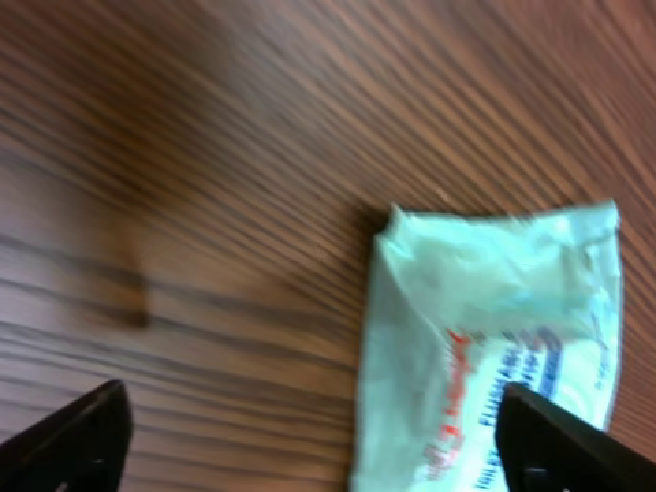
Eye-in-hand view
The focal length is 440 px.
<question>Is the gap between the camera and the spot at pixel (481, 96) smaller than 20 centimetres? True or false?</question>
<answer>true</answer>
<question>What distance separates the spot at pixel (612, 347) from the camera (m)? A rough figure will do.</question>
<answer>0.16 metres</answer>
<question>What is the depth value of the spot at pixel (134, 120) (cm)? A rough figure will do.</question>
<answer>10 centimetres</answer>
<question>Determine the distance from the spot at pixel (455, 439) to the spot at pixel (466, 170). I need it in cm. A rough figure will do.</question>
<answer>8 centimetres</answer>
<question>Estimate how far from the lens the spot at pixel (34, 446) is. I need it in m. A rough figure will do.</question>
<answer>0.06 metres</answer>
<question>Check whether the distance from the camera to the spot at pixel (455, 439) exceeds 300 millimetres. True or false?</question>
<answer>false</answer>
